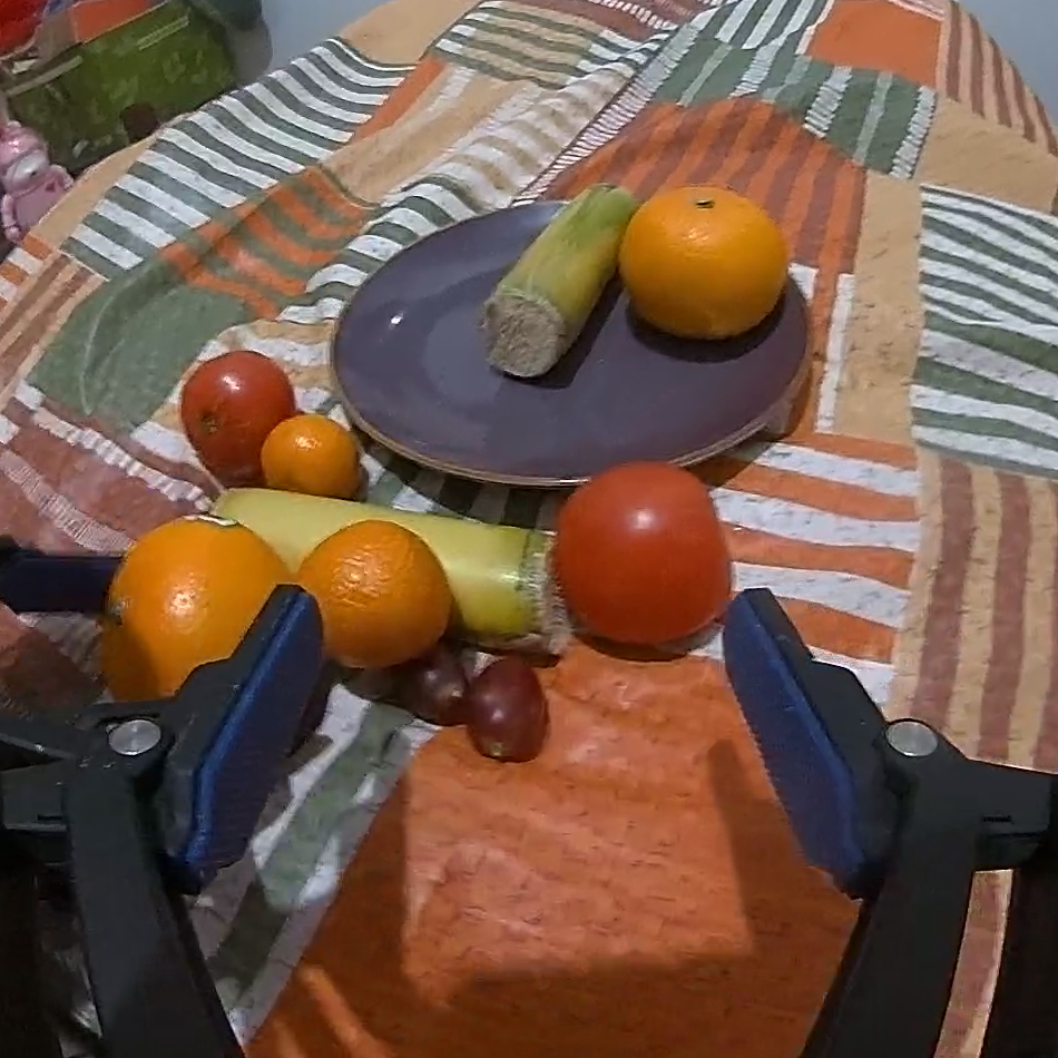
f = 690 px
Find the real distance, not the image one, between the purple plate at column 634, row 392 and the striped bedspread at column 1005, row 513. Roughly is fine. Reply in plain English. About 143 mm.
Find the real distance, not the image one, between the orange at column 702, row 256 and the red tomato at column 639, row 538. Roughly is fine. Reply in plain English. About 120 mm.
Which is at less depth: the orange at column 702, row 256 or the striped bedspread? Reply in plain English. The striped bedspread, by the look of it.
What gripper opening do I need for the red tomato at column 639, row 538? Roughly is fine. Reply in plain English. My estimate is 44 mm.
